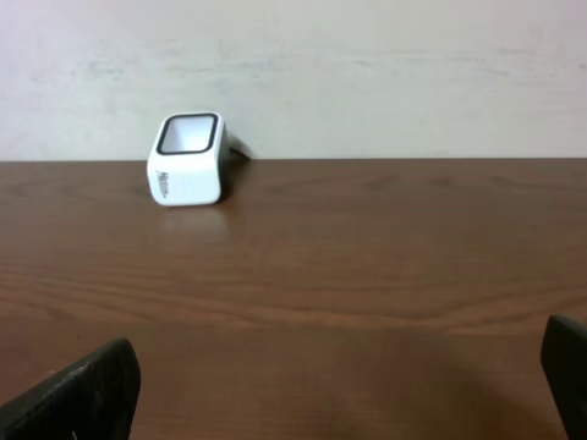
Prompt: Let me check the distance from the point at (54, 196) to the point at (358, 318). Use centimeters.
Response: 47.1

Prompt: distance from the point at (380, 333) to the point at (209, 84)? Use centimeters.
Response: 44.4

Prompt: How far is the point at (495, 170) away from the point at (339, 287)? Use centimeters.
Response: 33.4

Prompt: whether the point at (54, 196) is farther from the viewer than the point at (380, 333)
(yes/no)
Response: Yes

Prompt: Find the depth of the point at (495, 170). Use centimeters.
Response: 54.3

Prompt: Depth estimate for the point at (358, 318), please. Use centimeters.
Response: 32.8

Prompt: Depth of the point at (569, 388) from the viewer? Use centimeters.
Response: 7.9

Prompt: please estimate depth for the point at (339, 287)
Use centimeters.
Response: 36.3

